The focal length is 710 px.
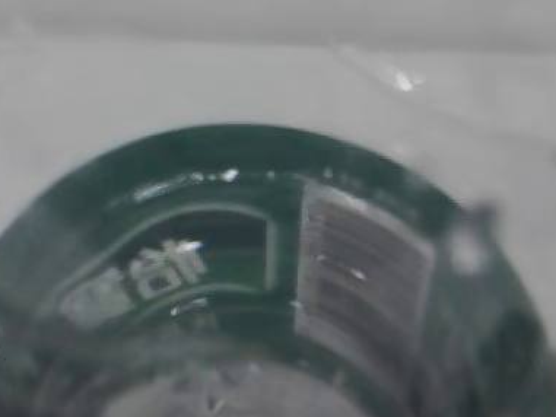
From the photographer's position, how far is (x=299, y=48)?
1.134 ft

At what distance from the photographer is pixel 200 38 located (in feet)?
1.150

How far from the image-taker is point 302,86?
1.050 ft

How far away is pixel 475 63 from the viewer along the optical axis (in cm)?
34.0

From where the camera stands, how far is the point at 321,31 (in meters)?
0.359

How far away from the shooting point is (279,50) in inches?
13.50

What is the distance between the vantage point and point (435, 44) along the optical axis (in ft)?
1.173

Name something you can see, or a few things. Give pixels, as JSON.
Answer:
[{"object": "bottle", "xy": [240, 247]}]

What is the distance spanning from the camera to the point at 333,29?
1.181ft
